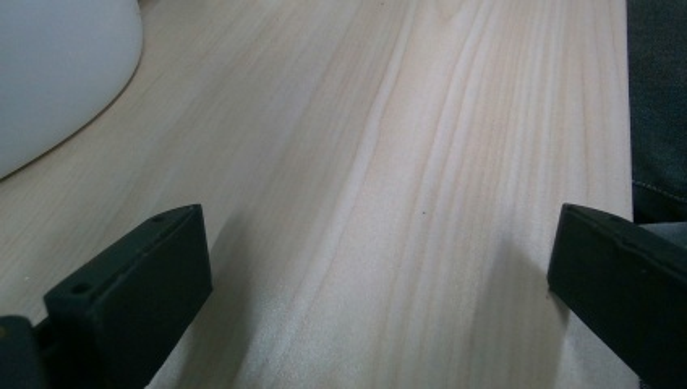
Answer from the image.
Input: Need depth of the surface at <133, 354> from the camera. Round it. Tell me briefly.
Output: Roughly 6 cm.
Input: Taking depth into account, what's the distance between the surface at <172, 47> and the surface at <161, 218>? Round it. Tell me briefly.
Output: Somewhere around 9 cm.
Input: Depth to the surface at <161, 218>, please. Round it. Tell me briefly.
Output: Depth: 7 cm.
Input: Tell me the distance between the camera and the surface at <172, 47>. Round it. Tell me briefly.
Output: Somewhere near 14 cm.
Input: Of the surface at <311, 145> and the surface at <511, 281>, which has the smaller depth? Answer in a sentence.
Output: The surface at <511, 281> is closer to the camera.
Input: What's the z-distance of the surface at <38, 72> from the camera? Round it. Tell me briefly.
Output: 10 cm.
